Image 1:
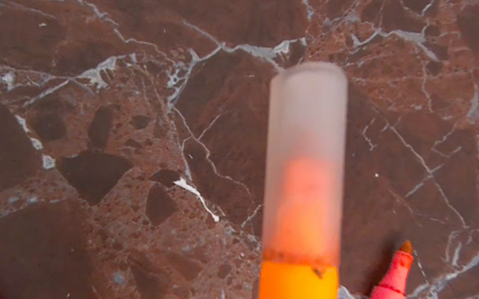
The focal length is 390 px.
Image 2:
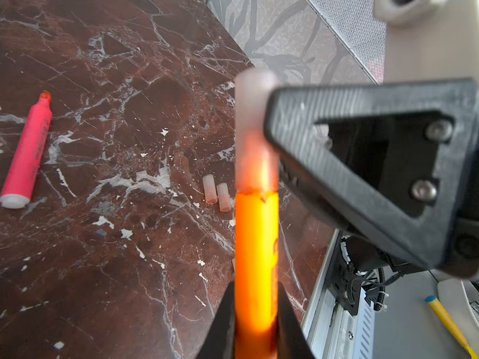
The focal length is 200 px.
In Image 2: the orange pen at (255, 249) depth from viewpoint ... 0.062 m
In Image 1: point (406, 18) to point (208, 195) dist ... 0.149 m
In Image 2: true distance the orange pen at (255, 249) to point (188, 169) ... 0.240 m
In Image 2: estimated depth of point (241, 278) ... 0.064 m
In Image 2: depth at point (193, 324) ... 0.202 m
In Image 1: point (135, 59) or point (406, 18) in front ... Point (135, 59)
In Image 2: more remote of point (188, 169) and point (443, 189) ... Point (188, 169)
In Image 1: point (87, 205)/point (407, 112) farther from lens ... Point (407, 112)
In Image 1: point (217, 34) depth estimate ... 0.208 m
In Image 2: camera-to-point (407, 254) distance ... 0.068 m
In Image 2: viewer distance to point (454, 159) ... 0.065 m
